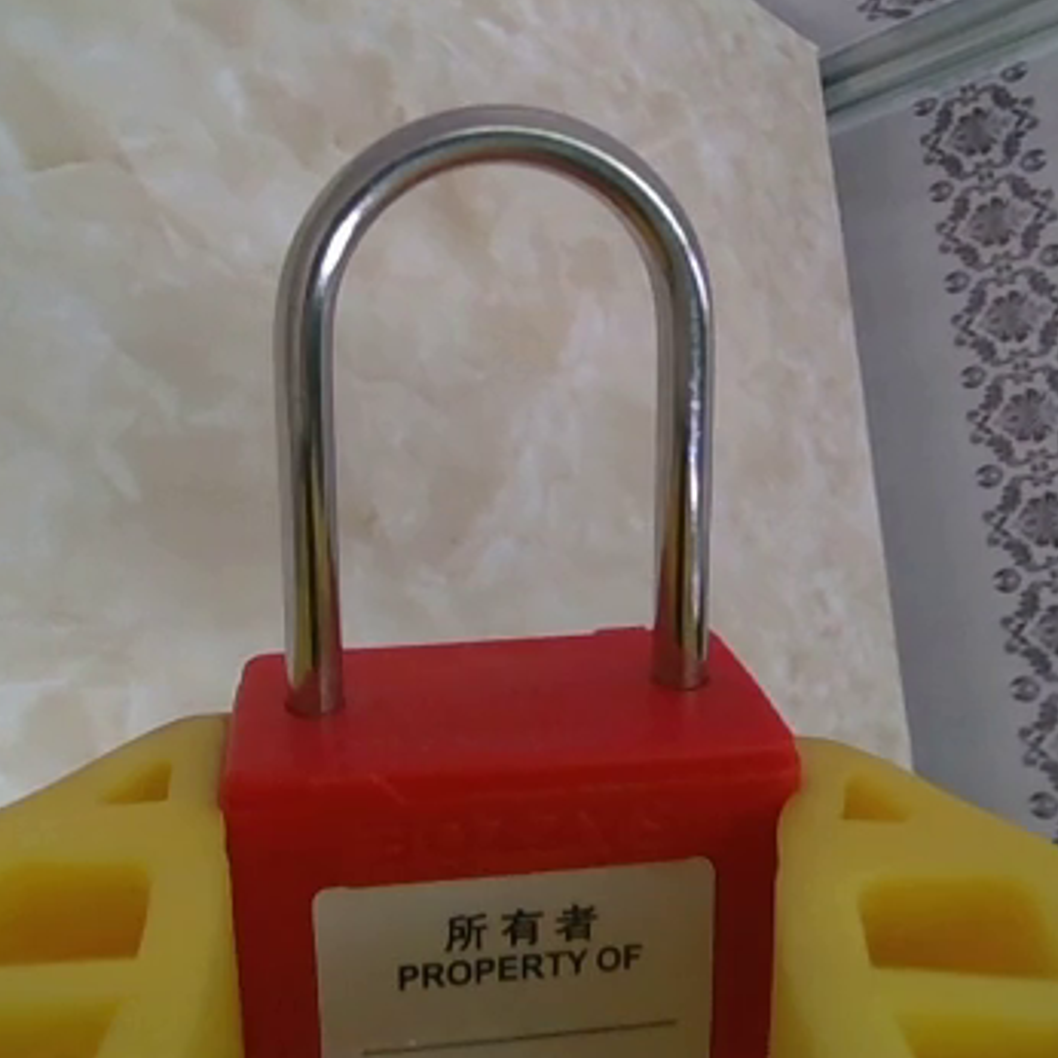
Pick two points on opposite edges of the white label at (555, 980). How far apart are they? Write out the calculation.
Real span ≈ 2.7 cm
Endpoints: (319, 980), (710, 980)
Span in the image = 710 − 319 = 391 px
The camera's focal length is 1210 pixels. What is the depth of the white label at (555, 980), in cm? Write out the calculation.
Distance = focal length × real span ÷ span in the image = 1210 × 2.7 ÷ 391 = 8.4 cm
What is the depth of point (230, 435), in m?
0.345
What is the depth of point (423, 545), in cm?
39.2
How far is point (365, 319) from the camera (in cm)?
39.6
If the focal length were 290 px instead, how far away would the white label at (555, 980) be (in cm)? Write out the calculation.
Distance = focal length × real span ÷ span in the image = 290 × 2.7 ÷ 391 = 2.0 cm
